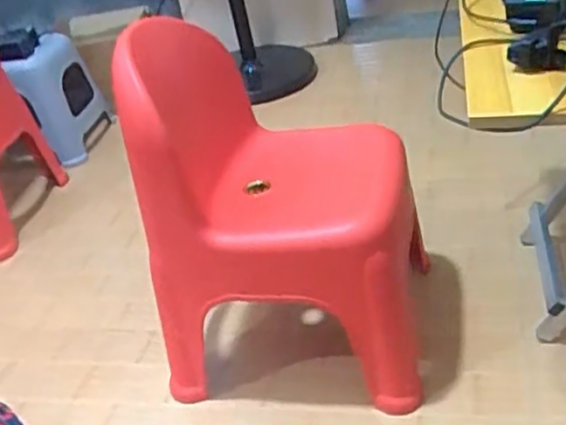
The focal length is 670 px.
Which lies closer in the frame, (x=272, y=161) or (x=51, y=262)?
(x=272, y=161)

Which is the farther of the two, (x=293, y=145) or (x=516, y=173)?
(x=516, y=173)

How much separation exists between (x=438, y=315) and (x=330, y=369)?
0.672ft

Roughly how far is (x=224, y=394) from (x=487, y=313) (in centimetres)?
49.3

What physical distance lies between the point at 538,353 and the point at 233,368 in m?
0.529

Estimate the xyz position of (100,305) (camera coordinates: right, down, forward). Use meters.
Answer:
(-0.367, 0.188, 1.391)

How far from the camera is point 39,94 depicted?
1.934 m

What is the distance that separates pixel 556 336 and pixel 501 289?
0.201 meters

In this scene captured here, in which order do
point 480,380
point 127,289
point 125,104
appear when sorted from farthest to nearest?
point 127,289, point 480,380, point 125,104

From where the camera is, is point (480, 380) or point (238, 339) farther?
point (238, 339)

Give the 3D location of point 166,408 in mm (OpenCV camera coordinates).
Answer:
(-194, 328, 1146)

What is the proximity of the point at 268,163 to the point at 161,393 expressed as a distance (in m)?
0.439

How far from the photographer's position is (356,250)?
0.881 m

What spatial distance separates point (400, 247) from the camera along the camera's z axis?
1.274m

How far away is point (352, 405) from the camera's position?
1047 millimetres

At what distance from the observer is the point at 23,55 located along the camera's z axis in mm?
1862

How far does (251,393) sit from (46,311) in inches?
22.41

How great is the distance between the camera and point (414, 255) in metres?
1.272

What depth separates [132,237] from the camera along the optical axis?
1.480 m

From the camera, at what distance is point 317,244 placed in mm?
901

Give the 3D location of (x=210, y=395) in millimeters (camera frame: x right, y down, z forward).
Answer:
(-124, 315, 1171)

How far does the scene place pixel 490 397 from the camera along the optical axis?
1024mm

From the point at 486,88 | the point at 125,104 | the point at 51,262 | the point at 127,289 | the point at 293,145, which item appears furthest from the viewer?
the point at 51,262
